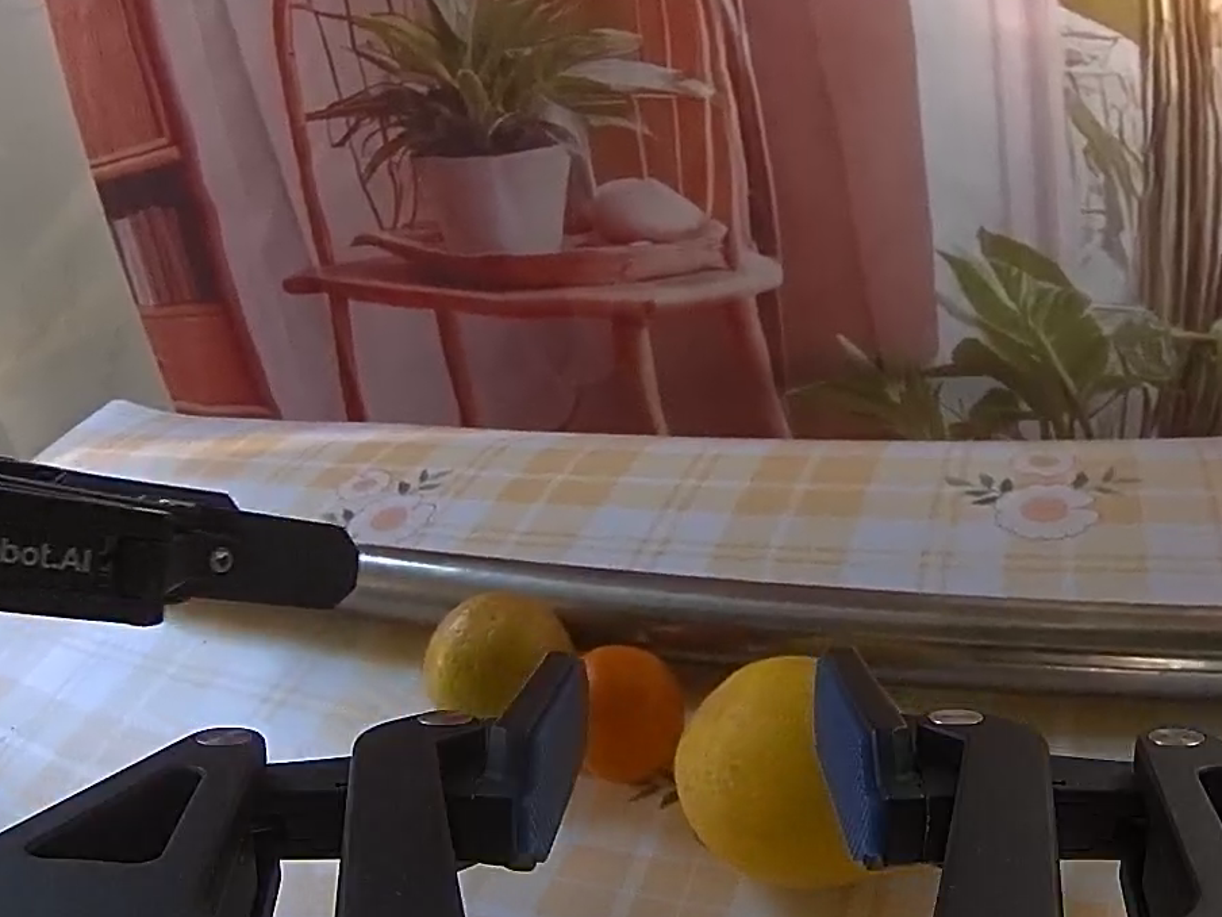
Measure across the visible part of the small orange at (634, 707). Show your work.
True size ≈ 4.4 cm
Edge pixels: (634, 645), (634, 783)
Apparent size = 783 − 645 = 138 px
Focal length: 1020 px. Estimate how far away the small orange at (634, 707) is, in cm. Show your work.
Distance = focal length × true size / apparent size = 1020 × 4.4 / 138 = 32.5 cm
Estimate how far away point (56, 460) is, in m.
0.597
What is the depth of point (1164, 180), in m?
0.653
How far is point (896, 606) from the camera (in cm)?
32.6
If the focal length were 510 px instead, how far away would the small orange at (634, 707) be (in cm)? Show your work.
Distance = focal length × true size / apparent size = 510 × 4.4 / 138 = 16.3 cm
